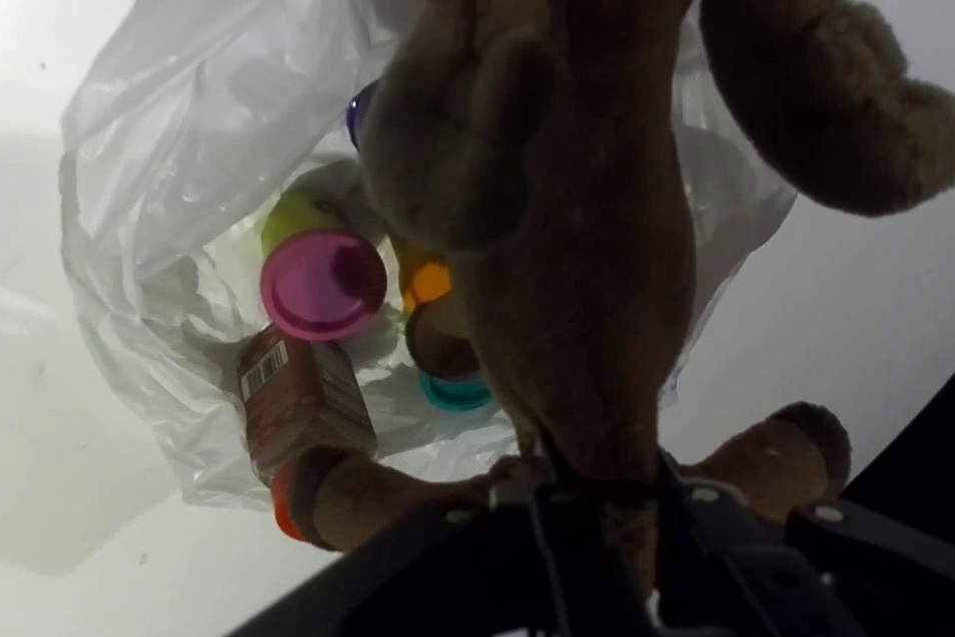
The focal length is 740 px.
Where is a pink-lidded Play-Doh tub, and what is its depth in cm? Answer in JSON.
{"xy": [324, 282], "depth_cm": 29.8}
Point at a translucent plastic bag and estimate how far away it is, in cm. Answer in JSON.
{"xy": [204, 116], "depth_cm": 26.0}
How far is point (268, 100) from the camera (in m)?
0.265
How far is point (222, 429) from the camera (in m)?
0.337
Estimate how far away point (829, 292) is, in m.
0.499
